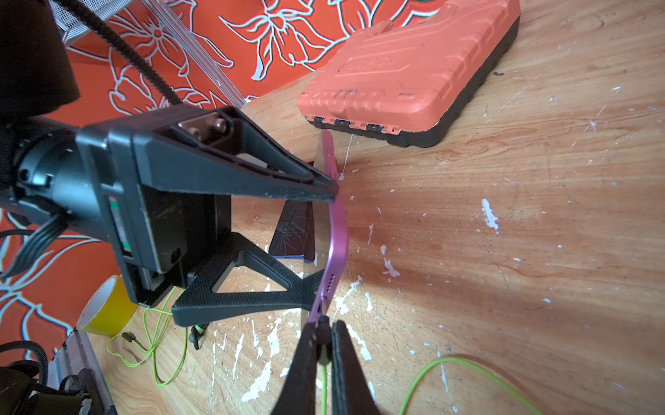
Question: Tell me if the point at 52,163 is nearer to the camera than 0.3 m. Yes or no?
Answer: yes

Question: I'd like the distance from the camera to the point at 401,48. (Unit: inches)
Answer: 11.9 in

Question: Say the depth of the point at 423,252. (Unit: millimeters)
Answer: 199 mm

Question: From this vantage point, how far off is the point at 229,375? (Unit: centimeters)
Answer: 23.7 cm

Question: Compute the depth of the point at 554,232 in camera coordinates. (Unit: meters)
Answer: 0.159 m

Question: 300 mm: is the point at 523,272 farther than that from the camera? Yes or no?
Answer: no

